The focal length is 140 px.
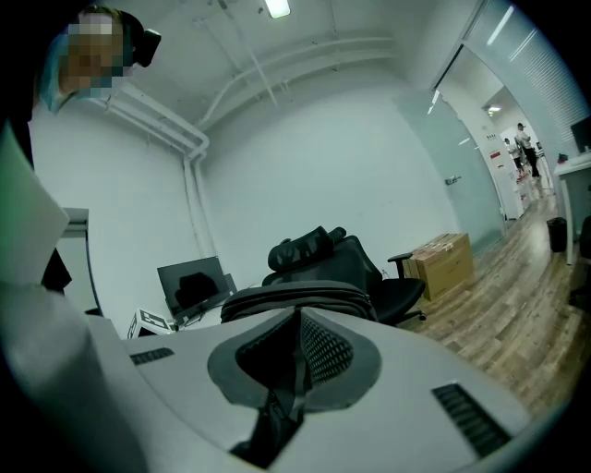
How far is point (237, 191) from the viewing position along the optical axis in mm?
1779

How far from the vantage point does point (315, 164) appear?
1.629m

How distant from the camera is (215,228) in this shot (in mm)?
1790

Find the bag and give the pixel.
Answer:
(296,298)

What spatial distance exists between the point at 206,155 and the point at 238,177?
0.745 m

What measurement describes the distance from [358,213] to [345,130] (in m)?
1.158

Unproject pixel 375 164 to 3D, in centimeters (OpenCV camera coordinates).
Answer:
(96.6, -89.9, 148.6)

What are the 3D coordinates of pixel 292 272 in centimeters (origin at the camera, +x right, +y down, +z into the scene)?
(-2.5, 18.0, 69.9)

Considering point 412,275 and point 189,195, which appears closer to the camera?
point 412,275

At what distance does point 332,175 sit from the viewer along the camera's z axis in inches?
62.53

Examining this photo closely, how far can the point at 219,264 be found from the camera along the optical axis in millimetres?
1338

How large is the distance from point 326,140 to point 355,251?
167.1 cm

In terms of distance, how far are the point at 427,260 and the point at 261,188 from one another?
204.1 centimetres

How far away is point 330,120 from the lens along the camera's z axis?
5.232 ft

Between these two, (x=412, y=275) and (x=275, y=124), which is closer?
(x=412, y=275)

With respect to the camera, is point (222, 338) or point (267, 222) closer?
point (222, 338)

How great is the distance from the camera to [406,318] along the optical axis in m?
0.956

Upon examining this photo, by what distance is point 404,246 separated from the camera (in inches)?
56.62
